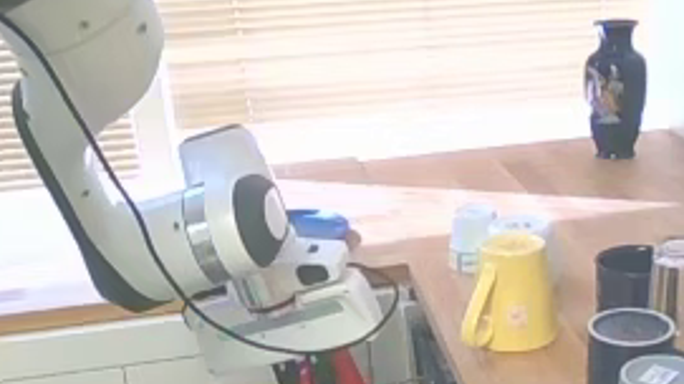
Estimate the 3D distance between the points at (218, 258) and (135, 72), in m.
0.21
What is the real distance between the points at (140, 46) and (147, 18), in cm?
2.1
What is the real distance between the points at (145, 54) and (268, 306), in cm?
35.2
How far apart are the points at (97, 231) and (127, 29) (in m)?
0.22
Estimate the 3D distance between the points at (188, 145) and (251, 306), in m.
0.18
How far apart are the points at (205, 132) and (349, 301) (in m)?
0.22
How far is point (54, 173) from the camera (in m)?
0.81
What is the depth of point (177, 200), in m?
0.90
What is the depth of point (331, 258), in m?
1.00
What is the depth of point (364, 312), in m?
1.03
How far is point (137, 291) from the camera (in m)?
0.90
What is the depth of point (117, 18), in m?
0.70
